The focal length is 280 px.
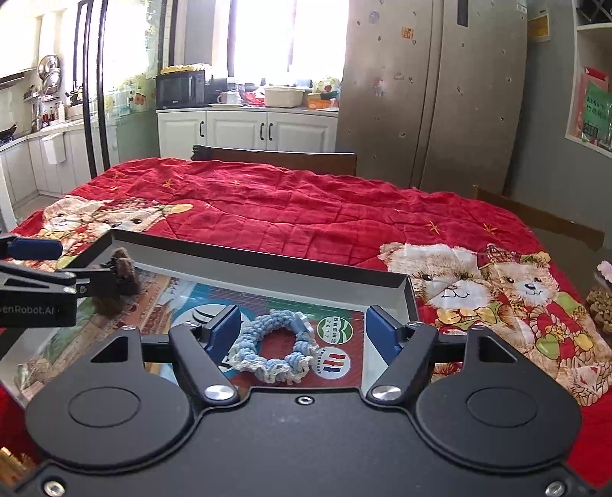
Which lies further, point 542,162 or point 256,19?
point 256,19

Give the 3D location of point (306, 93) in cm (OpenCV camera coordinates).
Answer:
(1.1, -96.9, 169.3)

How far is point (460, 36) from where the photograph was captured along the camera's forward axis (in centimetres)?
89.5

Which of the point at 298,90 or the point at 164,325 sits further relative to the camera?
the point at 298,90

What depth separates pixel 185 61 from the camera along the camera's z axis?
187.6 centimetres

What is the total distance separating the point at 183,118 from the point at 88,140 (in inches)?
27.44

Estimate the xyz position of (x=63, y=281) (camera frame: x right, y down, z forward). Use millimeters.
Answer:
(-135, 22, 116)

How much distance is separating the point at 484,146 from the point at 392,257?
119.1cm

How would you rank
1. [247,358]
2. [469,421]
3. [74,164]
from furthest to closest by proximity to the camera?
1. [74,164]
2. [247,358]
3. [469,421]

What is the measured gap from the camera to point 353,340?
0.213 m

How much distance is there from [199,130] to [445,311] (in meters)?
1.933

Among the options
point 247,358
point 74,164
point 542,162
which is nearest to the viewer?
point 247,358

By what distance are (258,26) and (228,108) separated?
0.832m

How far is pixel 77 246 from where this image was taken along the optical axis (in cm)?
29.8

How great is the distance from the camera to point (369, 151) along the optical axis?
127.5 cm

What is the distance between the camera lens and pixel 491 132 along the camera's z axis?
107.8 centimetres

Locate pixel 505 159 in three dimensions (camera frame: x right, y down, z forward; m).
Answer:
(0.996, -0.404, 1.115)

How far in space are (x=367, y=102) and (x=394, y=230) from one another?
100.8cm

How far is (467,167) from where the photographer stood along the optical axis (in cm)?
118.5

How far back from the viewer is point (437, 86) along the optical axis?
105.0 centimetres

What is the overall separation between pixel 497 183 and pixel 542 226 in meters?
0.787

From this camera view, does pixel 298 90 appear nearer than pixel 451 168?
No

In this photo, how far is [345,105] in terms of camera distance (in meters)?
1.201
